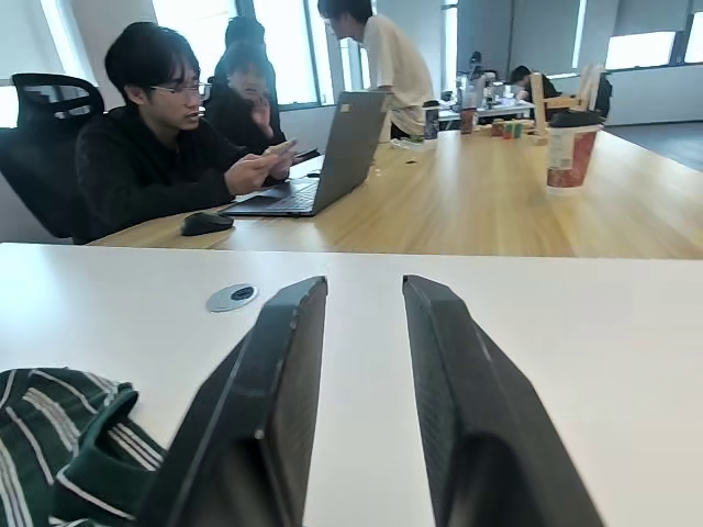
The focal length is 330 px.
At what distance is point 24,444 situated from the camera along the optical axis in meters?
0.23

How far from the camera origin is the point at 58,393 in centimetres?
27.3

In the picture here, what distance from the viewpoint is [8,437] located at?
241 mm

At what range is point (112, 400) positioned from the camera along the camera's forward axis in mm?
261

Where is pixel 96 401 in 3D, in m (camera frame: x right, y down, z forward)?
(-0.206, 0.098, 0.265)

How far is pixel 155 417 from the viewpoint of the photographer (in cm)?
25.4

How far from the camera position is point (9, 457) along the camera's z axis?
22.6 cm

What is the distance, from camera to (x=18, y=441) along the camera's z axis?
0.24 meters

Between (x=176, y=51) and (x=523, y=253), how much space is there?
3.004 feet

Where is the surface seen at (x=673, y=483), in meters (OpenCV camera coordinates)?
(0.172, 0.112, 0.176)

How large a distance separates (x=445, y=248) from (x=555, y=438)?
0.44 metres

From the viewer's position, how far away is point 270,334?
0.216 feet

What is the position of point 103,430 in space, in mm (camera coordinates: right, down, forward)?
(-178, 109, 236)

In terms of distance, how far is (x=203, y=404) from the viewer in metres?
0.06

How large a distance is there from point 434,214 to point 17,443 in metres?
0.61
